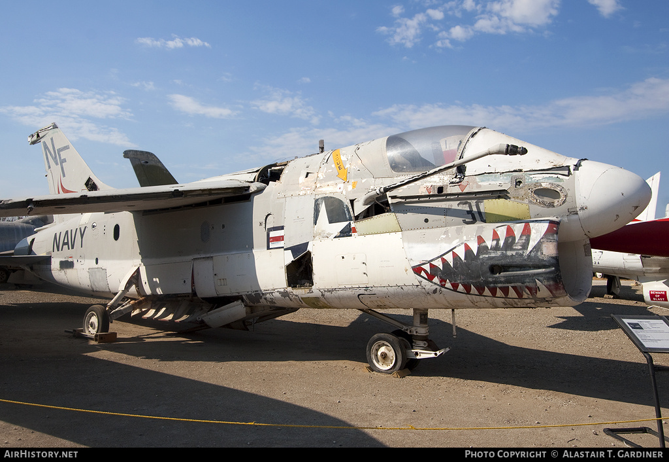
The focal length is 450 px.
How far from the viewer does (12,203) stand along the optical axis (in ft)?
24.4

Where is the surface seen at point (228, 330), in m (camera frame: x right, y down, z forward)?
(-2.70, 2.53, 11.41)

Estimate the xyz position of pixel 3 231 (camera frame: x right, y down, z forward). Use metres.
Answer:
(-21.20, 0.02, 28.75)

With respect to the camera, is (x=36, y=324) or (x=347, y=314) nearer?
(x=36, y=324)

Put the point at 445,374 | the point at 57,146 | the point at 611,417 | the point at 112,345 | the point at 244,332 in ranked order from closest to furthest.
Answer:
the point at 611,417, the point at 445,374, the point at 112,345, the point at 244,332, the point at 57,146

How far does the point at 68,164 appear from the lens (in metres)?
12.9

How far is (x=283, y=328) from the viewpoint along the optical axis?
38.5ft

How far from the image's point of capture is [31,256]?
12.5 meters

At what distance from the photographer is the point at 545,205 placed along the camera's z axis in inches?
227

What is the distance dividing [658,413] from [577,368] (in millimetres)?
3754

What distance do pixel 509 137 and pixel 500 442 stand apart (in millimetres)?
4214

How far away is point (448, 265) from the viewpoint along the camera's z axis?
236 inches

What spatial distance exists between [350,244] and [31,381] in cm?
499

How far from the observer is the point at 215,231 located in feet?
27.7

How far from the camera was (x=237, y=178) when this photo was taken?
349 inches

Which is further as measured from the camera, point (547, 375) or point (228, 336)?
point (228, 336)

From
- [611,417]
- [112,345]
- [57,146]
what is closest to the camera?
[611,417]

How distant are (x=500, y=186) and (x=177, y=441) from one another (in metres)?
4.90

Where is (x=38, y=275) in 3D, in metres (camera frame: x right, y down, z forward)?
(-8.37, 1.25, 12.70)

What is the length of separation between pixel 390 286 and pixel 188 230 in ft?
14.6

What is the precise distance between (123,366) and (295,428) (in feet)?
13.4

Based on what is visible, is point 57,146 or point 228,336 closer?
point 228,336

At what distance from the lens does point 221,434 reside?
4582 mm
